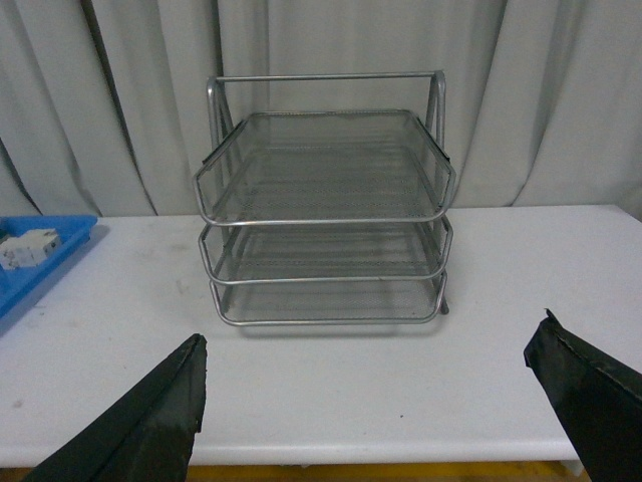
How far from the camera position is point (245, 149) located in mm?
556

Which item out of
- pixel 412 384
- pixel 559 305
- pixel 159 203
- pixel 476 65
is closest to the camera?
pixel 412 384

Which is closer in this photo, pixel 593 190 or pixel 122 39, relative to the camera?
pixel 122 39

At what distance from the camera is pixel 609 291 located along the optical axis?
52.7 cm

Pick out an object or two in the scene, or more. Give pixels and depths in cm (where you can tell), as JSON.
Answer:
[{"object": "rack", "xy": [327, 167]}, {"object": "white worktop", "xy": [331, 386], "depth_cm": 41.3}]

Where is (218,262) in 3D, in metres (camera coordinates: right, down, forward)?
(-0.111, 0.018, 0.431)

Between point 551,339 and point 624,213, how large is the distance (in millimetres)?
792

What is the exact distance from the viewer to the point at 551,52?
1.923 ft

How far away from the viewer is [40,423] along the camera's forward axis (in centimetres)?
38.8

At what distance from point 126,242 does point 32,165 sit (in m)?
0.216

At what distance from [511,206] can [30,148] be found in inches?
33.42

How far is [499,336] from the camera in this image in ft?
1.522

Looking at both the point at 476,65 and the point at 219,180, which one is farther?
the point at 476,65

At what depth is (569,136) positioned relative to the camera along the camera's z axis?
2.071 ft

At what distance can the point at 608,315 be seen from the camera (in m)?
0.488

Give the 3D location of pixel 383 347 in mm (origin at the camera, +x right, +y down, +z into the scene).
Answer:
(71, 117, 457)

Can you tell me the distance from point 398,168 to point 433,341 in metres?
0.328

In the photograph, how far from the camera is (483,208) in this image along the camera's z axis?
73.7 centimetres
